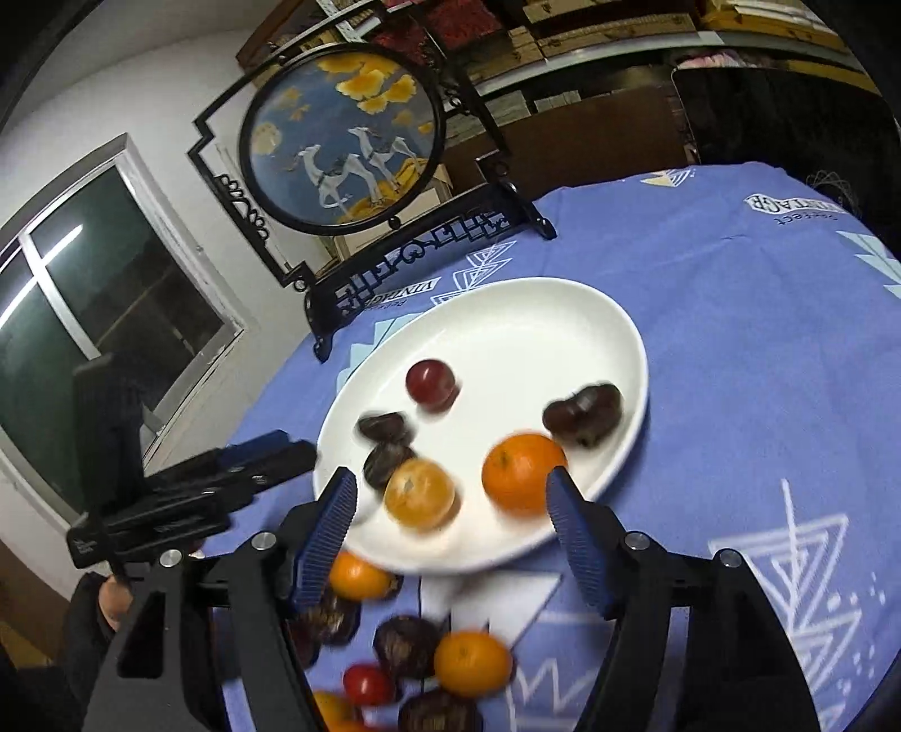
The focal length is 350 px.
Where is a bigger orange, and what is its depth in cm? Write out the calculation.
Location: (517, 466)
Opposite edges: (504, 510), (539, 433)
Span in the image = sqrt((539 - 504)^2 + (510 - 433)^2) = 85 px
Actual span: about 4.3 cm
Distance from the camera = focal length * actual span / span in the image = 350 * 4.3 / 85 = 17.7 cm
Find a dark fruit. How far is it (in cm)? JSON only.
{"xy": [386, 456], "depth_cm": 23.2}
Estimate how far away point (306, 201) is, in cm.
43.0
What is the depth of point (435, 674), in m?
0.129
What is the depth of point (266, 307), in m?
1.295
